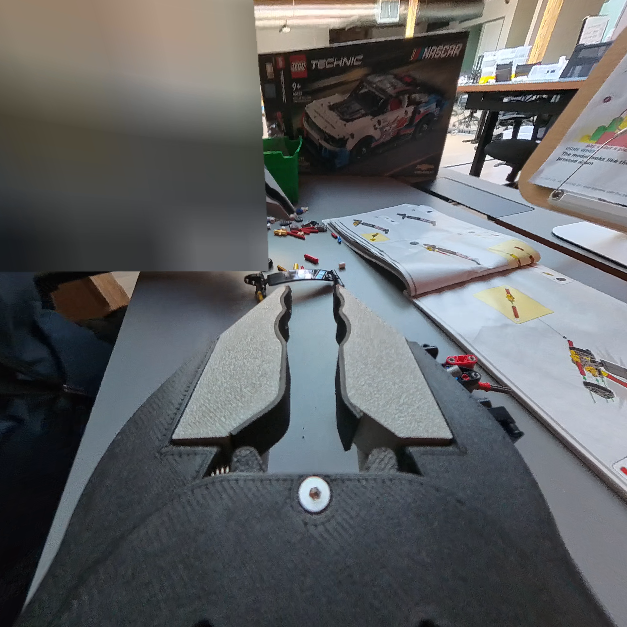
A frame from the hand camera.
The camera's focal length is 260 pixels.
Relative to the camera, the paper sheet at [597, 149] sits at a depth of 31.8 cm.
In camera coordinates, the dark cardboard box at [359, 102] has a depth of 62.9 cm.
Between the spot at [539, 359] and the spot at [206, 350], the nearer to the camera turns out to be the spot at [206, 350].
Of the two, the spot at [217, 424] and the spot at [498, 218], the one nearest the camera is the spot at [217, 424].
